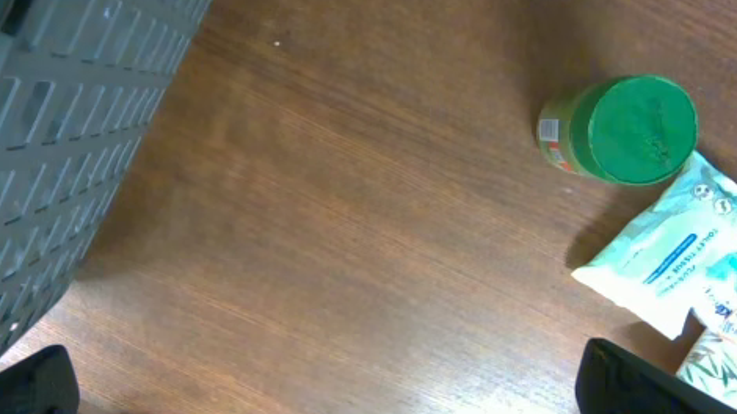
[request] Distance the end effector must still advance to draw even with the teal packet seen at (707,223) (m)?
[reply] 0.229
[request] Distance the end effector must still advance to draw even with the grey slotted basket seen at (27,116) (m)?
[reply] 0.096
[request] Looking down from my wrist, is the grey slotted basket off to my left? Answer yes or no.
[reply] Yes.
[request] In image space from the wrist cam, does the gripper go up or down toward the grey slotted basket?
[reply] up
[request] Looking at this frame, should the TCP go left to align with the teal packet seen at (707,223)? Answer yes or no.
[reply] No.
